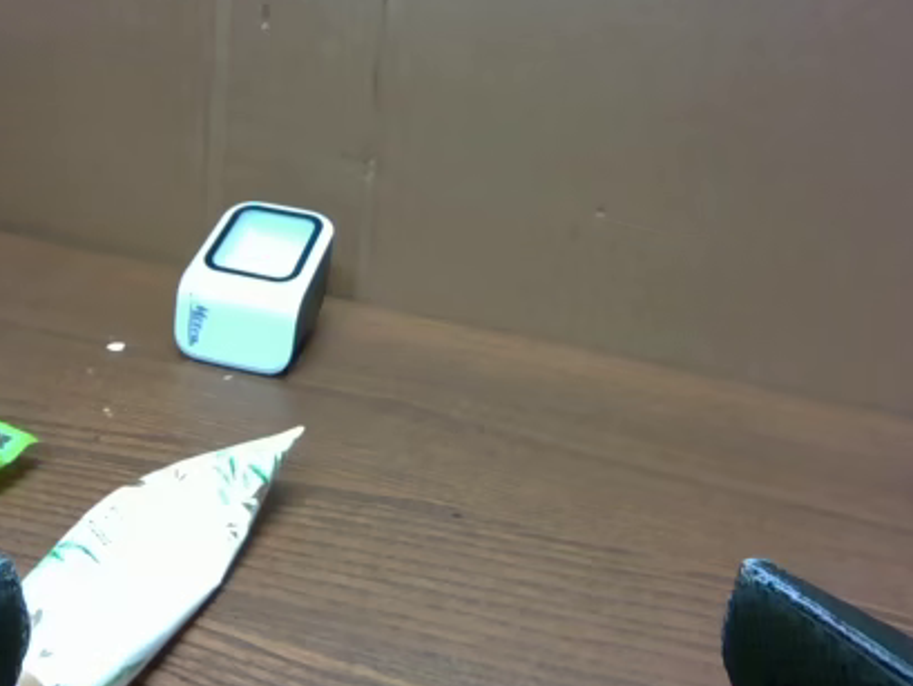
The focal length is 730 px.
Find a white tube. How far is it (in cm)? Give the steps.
Pixel: (132, 570)
Edge pixels: (101, 503), (204, 599)
Span in the image = √((204 − 101)² + (599 − 503)²) = 141 px
Actual span ≈ 6.0 cm
Distance from the camera = focal length × actual span / span in the image = 730 × 6.0 / 141 = 31.1 cm
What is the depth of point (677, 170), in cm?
56.2
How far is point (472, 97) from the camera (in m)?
0.58
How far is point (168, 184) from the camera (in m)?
0.67
